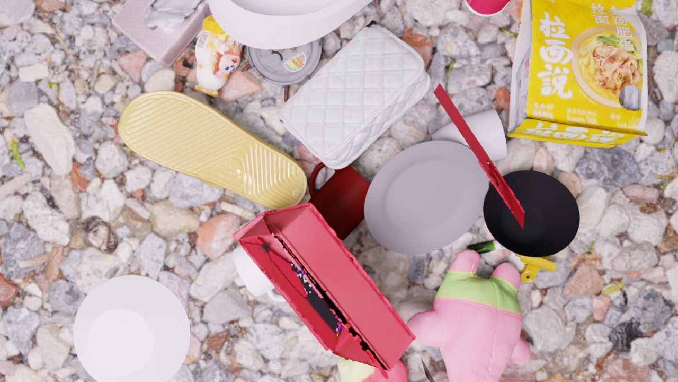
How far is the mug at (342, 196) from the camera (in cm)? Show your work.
Edge pixels: (342, 168), (342, 240)
Actual size: about 10.0 cm
Size in pixels = 240 - 168 = 72 px
Focal length: about 490 px
Distance from the camera = focal length * actual size / size in pixels = 490 * 10.0 / 72 = 68.1 cm
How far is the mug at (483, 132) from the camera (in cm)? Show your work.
Edge pixels: (431, 136), (505, 136)
Actual size: about 10.5 cm
Size in pixels = 505 - 431 = 74 px
Distance from the camera = focal length * actual size / size in pixels = 490 * 10.5 / 74 = 69.5 cm
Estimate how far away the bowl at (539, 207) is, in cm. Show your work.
Edge pixels: (483, 214), (579, 214)
Actual size: about 13.4 cm
Size in pixels = 579 - 483 = 96 px
Distance from the camera = focal length * actual size / size in pixels = 490 * 13.4 / 96 = 68.4 cm
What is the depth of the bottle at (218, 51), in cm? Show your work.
Edge pixels: (217, 23), (196, 90)
Actual size: about 9.8 cm
Size in pixels = sqrt((217 - 196)^2 + (90 - 23)^2) = 70 px
Distance from the camera = focal length * actual size / size in pixels = 490 * 9.8 / 70 = 68.6 cm
